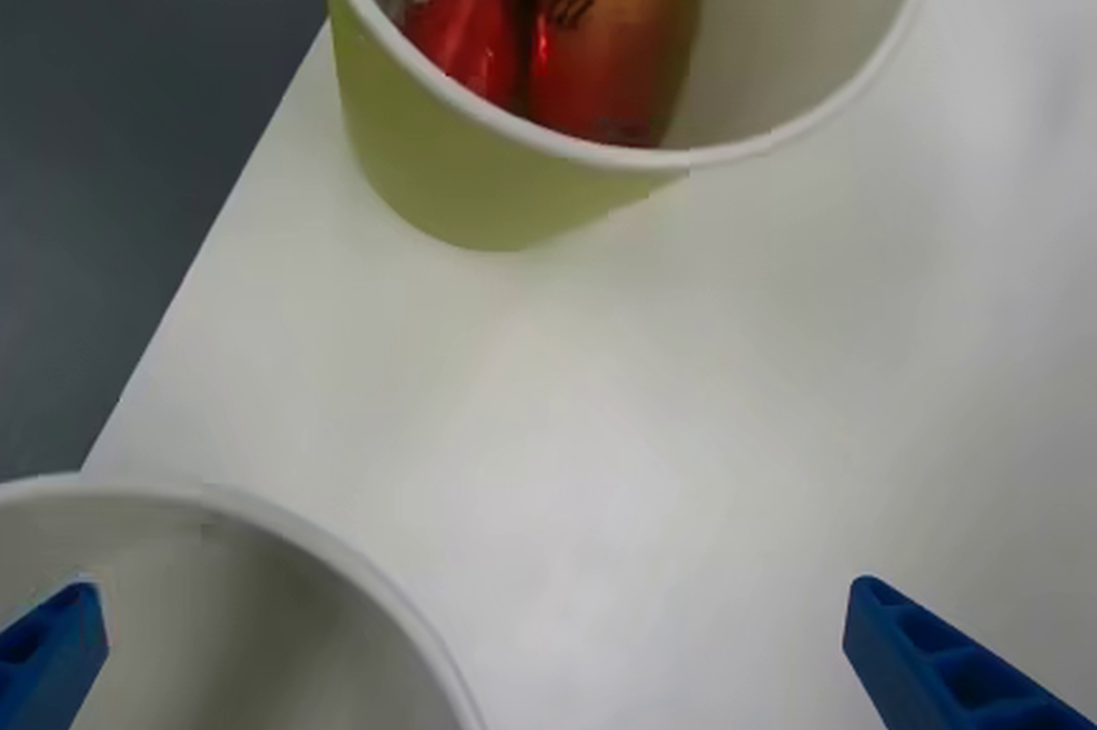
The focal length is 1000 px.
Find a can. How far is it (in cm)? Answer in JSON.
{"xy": [614, 1], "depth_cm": 41.8}
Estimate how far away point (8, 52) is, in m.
1.26
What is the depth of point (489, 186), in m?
0.36
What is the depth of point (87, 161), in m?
1.26
